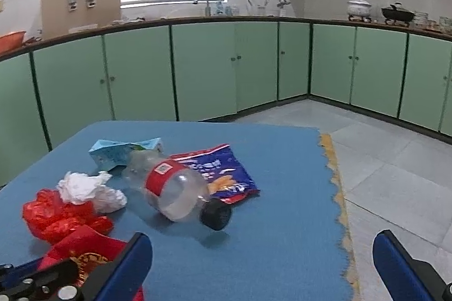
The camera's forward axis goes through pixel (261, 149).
(1) Assuming the axes x right, y down, z forward, what is the location of the bottle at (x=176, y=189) in mm relative to the camera?
Solution: (-85, 34, 260)
(2) Output the position of the blue snack wrapper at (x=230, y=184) relative to the camera: x, y, z in mm, axes x right, y down, z forward.
Solution: (-39, 36, 338)
